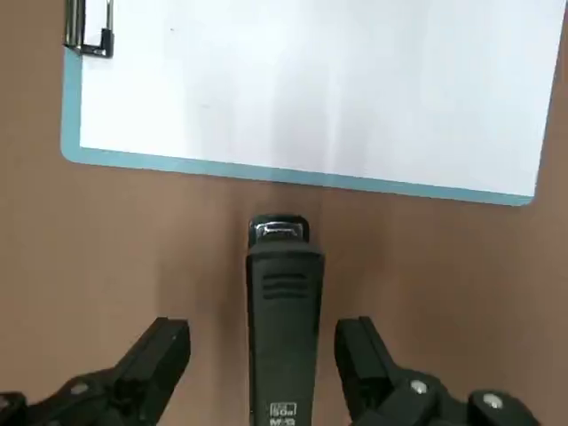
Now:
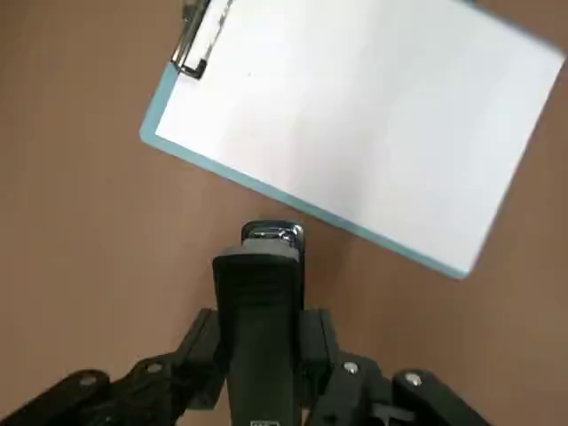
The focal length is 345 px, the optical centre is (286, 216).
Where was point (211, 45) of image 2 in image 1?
[110, 7]
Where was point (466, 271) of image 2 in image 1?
[527, 191]
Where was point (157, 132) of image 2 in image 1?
[83, 143]
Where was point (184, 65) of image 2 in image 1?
[83, 44]
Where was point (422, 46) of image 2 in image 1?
out of view
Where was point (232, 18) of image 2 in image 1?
out of view
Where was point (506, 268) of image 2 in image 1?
out of view
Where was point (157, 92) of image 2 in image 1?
[65, 93]
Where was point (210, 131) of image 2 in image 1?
[148, 120]
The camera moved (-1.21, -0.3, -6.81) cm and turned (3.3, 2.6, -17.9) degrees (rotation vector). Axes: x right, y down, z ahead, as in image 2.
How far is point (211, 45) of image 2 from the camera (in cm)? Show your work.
In image 1: (110, 7)
Lens distortion: small
Corrected for the turn = (110, 7) rotated by (-3.3, -2.6, 17.9) degrees = (166, -16)
Shift in y = -16 - 45 = -61 px
Pixels from centre = -16 - 216 = -232 px
Depth = (focal length * move down - pixels from centre * move ahead) / shift = (345 * (-0.3) - (-232) * (-6.81)) / (-61) = (-103.5 - 1579.92) / (-61) = -1683.42 / (-61) = 27.6 cm
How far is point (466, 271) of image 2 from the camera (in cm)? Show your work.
In image 1: (527, 191)
Lens distortion: small
Corrected for the turn = (527, 191) rotated by (-3.3, -2.6, 17.9) degrees = (499, 282)
Shift in x = 499 - 466 = 33 px
Pixels from centre = 499 - 286 = 213 px
Depth = (focal length * move right - pixels from centre * move ahead) / shift = (345 * (-1.21) - 213 * (-6.81)) / 33 = (-417.45 - (-1450.53)) / 33 = 1033.08 / 33 = 31.3 cm
